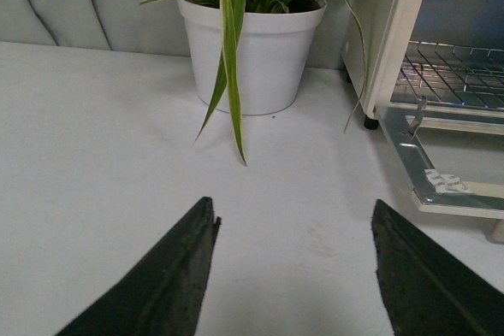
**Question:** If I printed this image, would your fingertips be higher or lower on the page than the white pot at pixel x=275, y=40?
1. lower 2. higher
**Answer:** 1

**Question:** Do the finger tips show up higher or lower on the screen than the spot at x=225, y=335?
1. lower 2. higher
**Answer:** 2

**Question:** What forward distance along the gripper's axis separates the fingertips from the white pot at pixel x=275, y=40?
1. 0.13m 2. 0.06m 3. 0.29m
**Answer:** 3

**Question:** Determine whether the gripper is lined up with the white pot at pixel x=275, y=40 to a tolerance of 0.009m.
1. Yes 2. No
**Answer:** 2

